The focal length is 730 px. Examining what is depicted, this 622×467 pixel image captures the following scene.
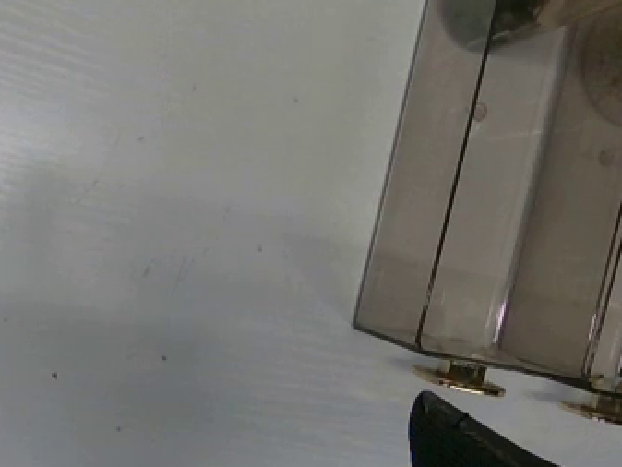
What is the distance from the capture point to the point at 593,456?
394mm

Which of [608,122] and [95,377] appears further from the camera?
[608,122]

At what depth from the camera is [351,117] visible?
33.4cm

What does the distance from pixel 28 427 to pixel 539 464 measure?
23.6 centimetres

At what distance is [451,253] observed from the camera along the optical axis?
0.355 metres

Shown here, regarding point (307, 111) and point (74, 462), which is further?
point (307, 111)

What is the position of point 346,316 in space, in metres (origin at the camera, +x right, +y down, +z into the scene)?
(0.015, 0.039, 0.336)

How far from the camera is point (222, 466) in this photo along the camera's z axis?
0.315 m

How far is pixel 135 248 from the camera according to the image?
11.73 inches

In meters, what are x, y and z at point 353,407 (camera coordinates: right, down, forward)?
(0.020, 0.082, 0.339)

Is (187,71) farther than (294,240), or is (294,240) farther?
(294,240)

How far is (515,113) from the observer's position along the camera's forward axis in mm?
366

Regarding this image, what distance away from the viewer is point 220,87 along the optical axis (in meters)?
0.310

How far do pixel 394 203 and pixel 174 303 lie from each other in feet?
0.364

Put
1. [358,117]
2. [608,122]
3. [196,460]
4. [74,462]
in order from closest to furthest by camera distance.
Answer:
[74,462]
[196,460]
[358,117]
[608,122]

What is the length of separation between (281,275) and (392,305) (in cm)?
5.7

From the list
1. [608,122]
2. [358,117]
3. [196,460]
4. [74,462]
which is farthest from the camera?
[608,122]

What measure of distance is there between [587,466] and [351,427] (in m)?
0.143

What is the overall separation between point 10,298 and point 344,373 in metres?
0.153

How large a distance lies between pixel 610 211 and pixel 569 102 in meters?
0.060

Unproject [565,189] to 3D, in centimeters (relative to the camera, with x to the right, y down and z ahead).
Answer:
(12.4, -2.0, 37.9)

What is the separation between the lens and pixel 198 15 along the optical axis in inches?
12.05

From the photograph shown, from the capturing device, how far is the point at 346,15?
331 millimetres
